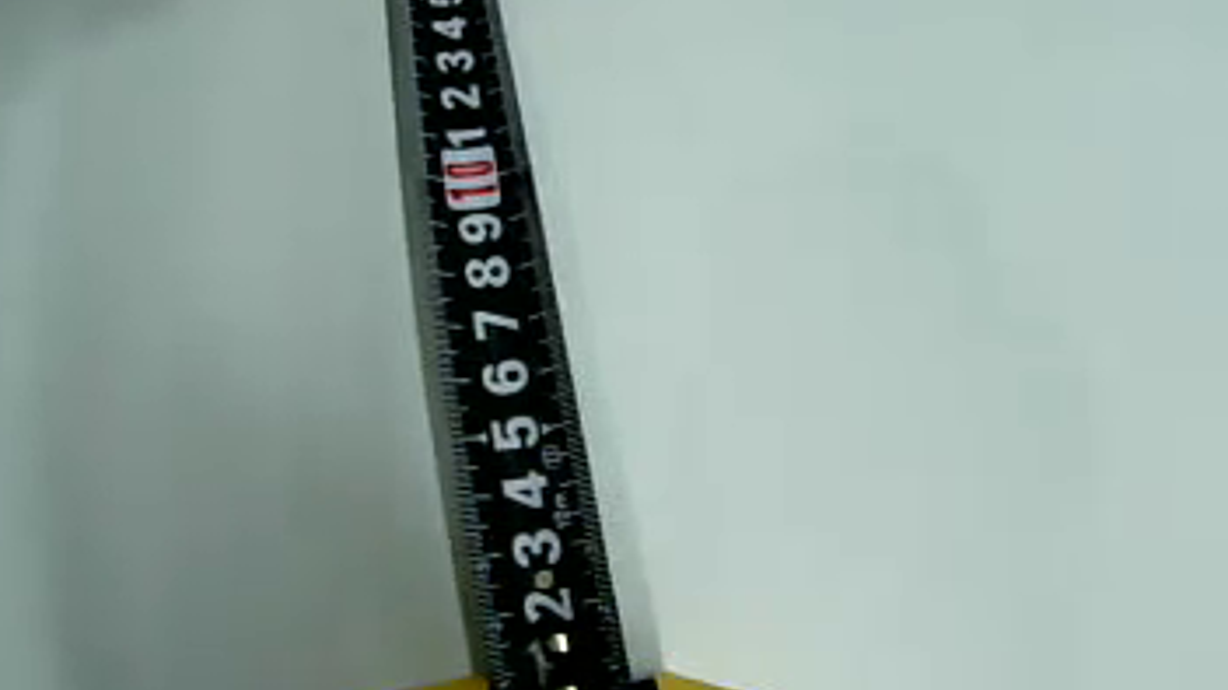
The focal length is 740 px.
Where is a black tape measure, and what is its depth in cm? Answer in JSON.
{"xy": [505, 408], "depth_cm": 11.9}
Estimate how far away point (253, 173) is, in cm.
14.9
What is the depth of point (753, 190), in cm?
14.6
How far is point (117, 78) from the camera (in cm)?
15.8
